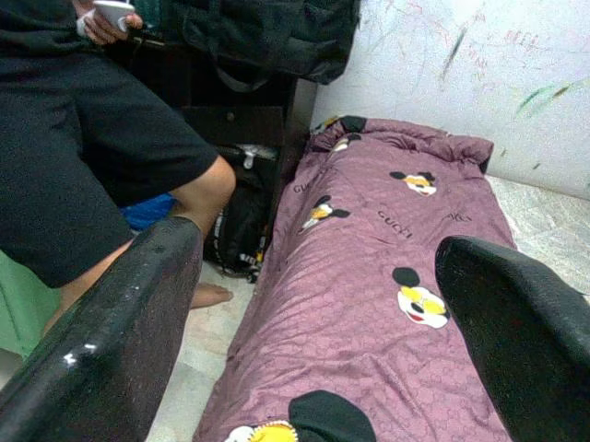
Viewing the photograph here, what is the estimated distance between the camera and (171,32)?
0.954 meters

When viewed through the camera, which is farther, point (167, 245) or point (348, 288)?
point (348, 288)

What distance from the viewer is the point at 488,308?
3.12 inches

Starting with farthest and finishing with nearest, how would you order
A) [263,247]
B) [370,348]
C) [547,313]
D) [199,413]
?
[263,247] → [199,413] → [370,348] → [547,313]

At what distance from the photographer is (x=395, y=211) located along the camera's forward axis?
3.008ft

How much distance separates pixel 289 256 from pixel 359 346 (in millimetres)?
270

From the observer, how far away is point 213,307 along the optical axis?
1.118 metres

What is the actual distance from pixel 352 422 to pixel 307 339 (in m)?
0.135

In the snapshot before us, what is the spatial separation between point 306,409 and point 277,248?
0.750 m

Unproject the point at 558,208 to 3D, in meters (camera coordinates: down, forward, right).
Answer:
(-0.038, 1.192, 0.830)

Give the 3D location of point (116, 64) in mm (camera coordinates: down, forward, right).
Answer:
(-308, 742, -356)

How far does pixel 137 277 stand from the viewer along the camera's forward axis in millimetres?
67

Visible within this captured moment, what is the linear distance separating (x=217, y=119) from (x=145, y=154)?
1.194ft

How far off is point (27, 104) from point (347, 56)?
714 mm

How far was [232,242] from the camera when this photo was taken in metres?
1.190

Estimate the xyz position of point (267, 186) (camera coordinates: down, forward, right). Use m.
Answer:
(-0.105, 1.163, -0.091)

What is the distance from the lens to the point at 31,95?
1.859ft

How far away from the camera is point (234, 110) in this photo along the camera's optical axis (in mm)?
1031

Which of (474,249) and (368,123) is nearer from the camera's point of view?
(474,249)

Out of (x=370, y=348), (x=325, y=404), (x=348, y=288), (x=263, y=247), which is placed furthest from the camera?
(x=263, y=247)

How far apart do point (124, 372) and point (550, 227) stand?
1.253 meters

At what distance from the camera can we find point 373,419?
1.506ft
